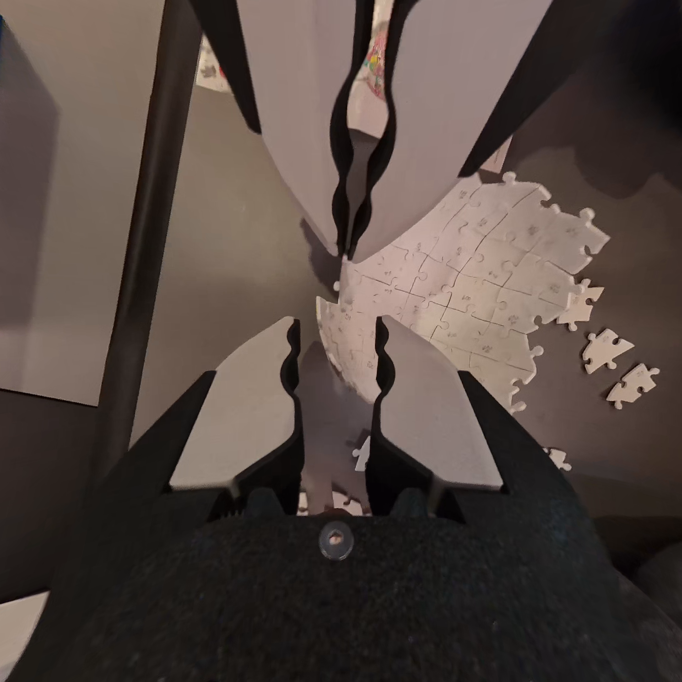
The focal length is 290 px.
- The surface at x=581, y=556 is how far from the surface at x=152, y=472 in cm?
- 8.5 cm.
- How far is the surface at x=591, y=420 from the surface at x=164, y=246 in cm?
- 34.8 cm.
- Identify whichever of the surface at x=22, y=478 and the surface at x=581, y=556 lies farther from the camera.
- The surface at x=22, y=478.
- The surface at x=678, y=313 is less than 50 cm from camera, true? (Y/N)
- Y.
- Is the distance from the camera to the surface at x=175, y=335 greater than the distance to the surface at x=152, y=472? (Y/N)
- Y.
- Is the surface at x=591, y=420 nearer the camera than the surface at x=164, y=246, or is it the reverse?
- The surface at x=164, y=246.
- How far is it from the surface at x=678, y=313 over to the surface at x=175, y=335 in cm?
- 38.4 cm.
